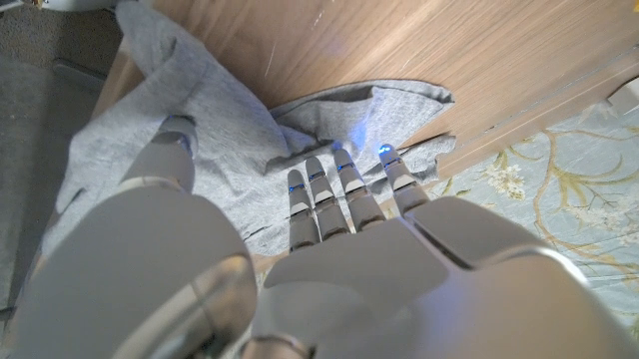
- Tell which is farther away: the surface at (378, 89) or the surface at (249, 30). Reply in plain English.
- The surface at (378, 89) is further away.
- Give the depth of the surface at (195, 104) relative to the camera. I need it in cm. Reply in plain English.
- Estimated at 12.6 centimeters.
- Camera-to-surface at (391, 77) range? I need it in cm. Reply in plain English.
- 18.4 centimeters from the camera.
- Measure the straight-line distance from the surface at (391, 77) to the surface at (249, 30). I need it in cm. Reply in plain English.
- Around 12.0 centimeters.
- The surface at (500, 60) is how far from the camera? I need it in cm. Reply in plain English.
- Somewhere near 21.8 centimeters.
